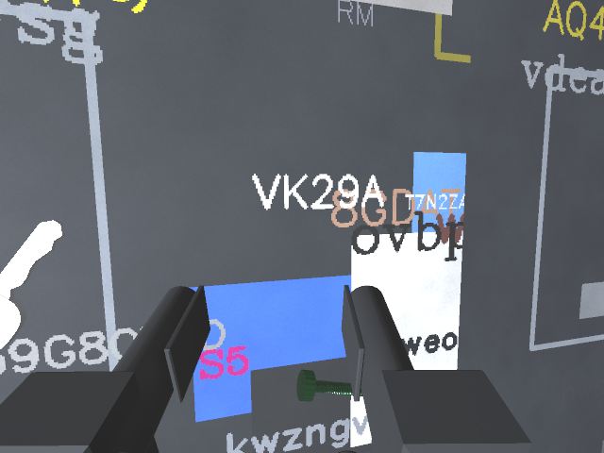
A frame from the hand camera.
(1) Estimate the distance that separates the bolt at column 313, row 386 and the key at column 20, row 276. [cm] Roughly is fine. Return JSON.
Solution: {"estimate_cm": 12}
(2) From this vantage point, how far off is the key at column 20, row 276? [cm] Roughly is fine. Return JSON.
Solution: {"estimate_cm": 10}
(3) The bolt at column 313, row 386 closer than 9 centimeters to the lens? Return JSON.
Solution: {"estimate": false}
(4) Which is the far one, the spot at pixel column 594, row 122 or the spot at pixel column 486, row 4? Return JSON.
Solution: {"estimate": "spot at pixel column 594, row 122"}
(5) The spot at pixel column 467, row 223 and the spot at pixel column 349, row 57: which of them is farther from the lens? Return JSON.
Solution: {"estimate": "spot at pixel column 467, row 223"}
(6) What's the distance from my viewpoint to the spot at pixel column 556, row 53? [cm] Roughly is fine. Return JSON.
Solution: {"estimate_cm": 15}
